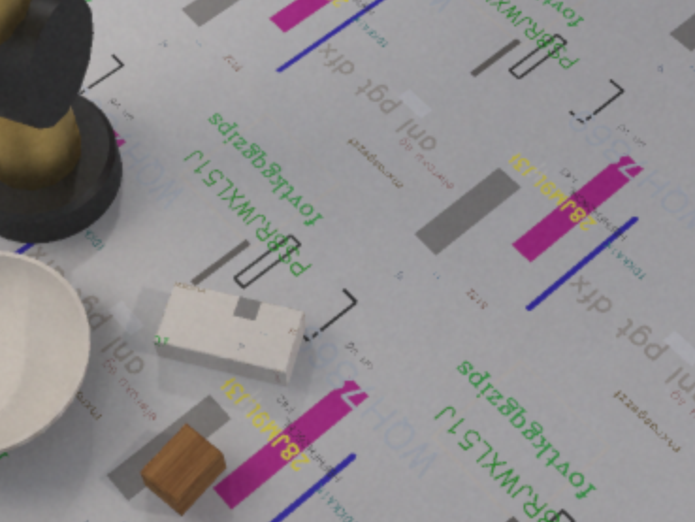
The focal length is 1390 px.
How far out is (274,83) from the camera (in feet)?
3.192

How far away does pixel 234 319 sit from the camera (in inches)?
33.87

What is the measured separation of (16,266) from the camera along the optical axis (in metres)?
0.869

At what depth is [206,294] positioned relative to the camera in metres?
0.868

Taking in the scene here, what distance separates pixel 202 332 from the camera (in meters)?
0.856

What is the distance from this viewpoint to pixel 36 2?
76.9 centimetres
